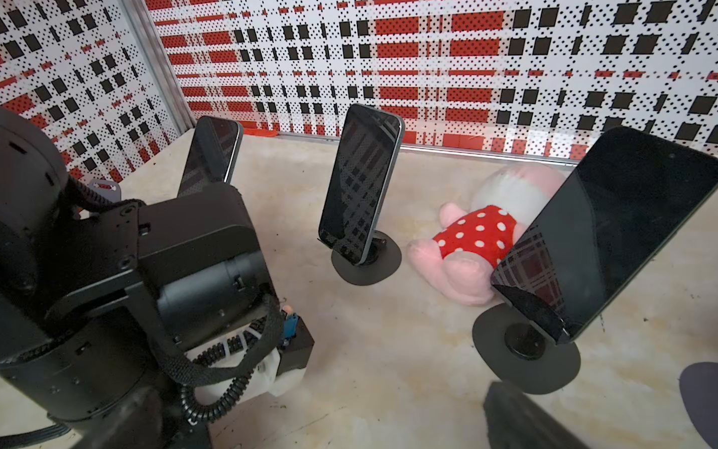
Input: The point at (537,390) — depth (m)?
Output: 0.301 m
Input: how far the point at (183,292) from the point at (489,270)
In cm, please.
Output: 25.0 cm
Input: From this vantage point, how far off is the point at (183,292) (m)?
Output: 0.148 m
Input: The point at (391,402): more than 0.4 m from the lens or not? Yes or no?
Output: no
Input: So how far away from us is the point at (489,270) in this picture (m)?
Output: 0.307 m
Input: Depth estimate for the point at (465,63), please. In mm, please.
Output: 532 mm
